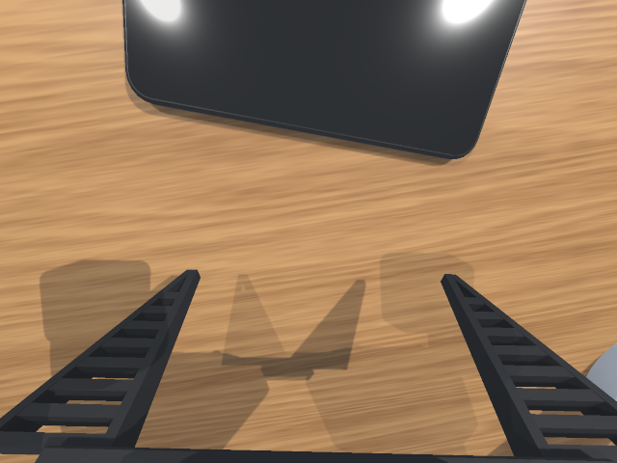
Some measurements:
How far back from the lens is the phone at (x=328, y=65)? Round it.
About 10 centimetres.
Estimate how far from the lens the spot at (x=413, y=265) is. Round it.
About 14 centimetres.
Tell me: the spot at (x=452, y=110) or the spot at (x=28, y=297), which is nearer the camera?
The spot at (x=452, y=110).
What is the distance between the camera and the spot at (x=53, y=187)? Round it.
About 12 centimetres.
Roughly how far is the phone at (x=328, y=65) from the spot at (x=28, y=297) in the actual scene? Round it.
About 19 centimetres.
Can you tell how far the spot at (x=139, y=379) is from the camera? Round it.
About 7 centimetres.
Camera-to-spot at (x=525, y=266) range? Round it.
About 15 centimetres.
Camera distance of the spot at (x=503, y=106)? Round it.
About 12 centimetres.
